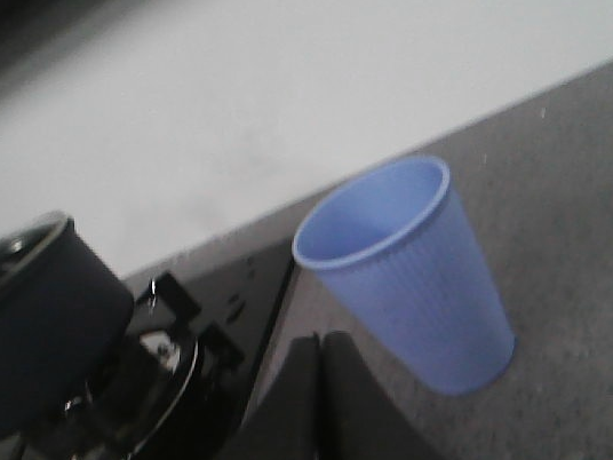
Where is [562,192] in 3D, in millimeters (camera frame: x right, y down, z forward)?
(169, -25, 366)

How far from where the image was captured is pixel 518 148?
1.462 feet

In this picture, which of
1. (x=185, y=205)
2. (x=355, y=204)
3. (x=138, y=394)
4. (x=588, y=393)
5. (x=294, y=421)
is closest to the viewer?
(x=294, y=421)

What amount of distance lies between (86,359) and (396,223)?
0.717ft

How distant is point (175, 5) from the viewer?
0.523 meters

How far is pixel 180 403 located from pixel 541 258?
0.263 m

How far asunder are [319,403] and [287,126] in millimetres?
501

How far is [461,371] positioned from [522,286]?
3.02 inches

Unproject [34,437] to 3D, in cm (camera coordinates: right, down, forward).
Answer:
(-18.3, 14.0, 39.0)

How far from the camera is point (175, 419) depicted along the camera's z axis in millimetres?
394

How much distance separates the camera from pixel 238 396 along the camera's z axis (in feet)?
1.229

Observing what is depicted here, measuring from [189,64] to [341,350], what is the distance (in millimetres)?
501

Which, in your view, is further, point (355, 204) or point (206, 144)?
point (206, 144)

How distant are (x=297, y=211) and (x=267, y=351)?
8.48 inches

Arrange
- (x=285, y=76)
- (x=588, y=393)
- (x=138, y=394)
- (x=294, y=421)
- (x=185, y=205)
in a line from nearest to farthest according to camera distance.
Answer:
1. (x=294, y=421)
2. (x=588, y=393)
3. (x=138, y=394)
4. (x=285, y=76)
5. (x=185, y=205)

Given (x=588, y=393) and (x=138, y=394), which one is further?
(x=138, y=394)

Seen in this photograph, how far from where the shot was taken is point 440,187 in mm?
233

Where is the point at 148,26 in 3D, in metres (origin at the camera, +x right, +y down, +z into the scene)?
(-0.150, -0.193, 0.539)

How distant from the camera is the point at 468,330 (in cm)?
25.3

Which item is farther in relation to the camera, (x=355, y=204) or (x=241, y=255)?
(x=241, y=255)

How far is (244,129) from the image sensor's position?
58.3 cm

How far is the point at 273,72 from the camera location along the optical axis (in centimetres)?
54.1

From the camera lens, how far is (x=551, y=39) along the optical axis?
48.2cm
